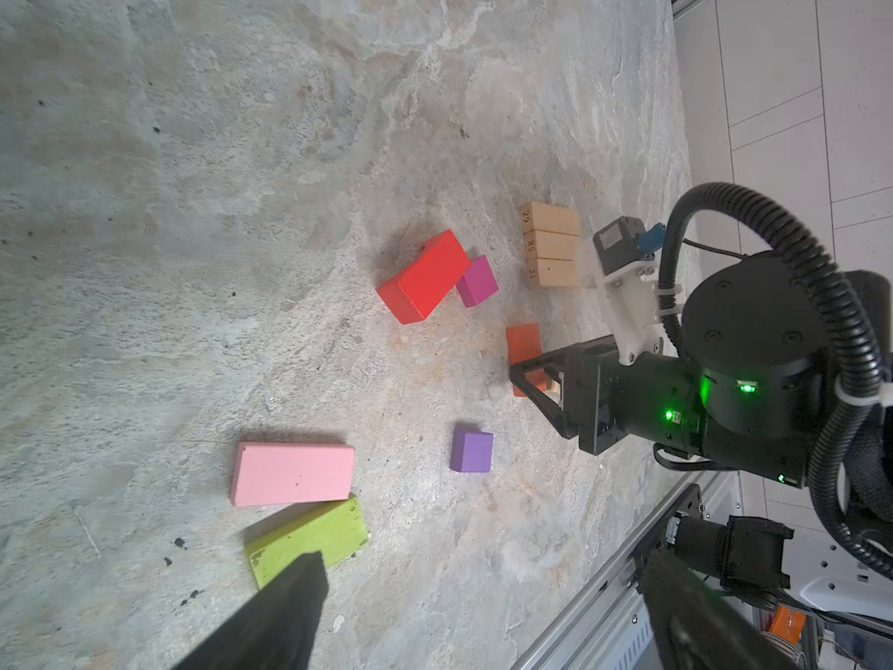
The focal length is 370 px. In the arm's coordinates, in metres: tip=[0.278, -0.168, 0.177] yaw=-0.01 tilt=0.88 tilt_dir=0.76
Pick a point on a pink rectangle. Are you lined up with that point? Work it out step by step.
Pink rectangle: at (282, 473)
Spot straight below the gripper: (299, 479)
Error right in the image: about -0.008 m
Error up in the image: about 0.005 m
Image right, in the arm's axes = (cos(yaw), sin(yaw)) = (cos(-0.01), sin(-0.01)) = (1.000, -0.010)
Image up, in the arm's axes = (-sin(yaw), cos(yaw)) = (0.010, 1.000)
Move = error right * image right + error up * image up = -0.008 * (1.000, -0.010) + 0.005 * (0.010, 1.000) = (-0.008, 0.005) m
Target = tip + move = (0.278, -0.168) + (-0.008, 0.005) = (0.270, -0.163) m
Length of the move = sqrt((-0.008)^2 + 0.005^2) = 0.009 m
Lined up (within 0.02 m)? 0.009 < 0.02, so yes
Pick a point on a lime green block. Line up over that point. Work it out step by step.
Lime green block: at (331, 531)
Spot straight below the gripper: (299, 479)
Error right in the image: about 0.019 m
Error up in the image: about -0.030 m
Image right, in the arm's axes = (cos(yaw), sin(yaw)) = (cos(-0.01), sin(-0.01)) = (1.000, -0.010)
Image up, in the arm's axes = (-sin(yaw), cos(yaw)) = (0.010, 1.000)
Move = error right * image right + error up * image up = 0.019 * (1.000, -0.010) + (-0.030) * (0.010, 1.000) = (0.019, -0.030) m
Target = tip + move = (0.278, -0.168) + (0.019, -0.030) = (0.297, -0.198) m
Length of the move = sqrt(0.019^2 + (-0.030)^2) = 0.036 m
Lined up already (within 0.02 m)? 0.036 >= 0.02, so no
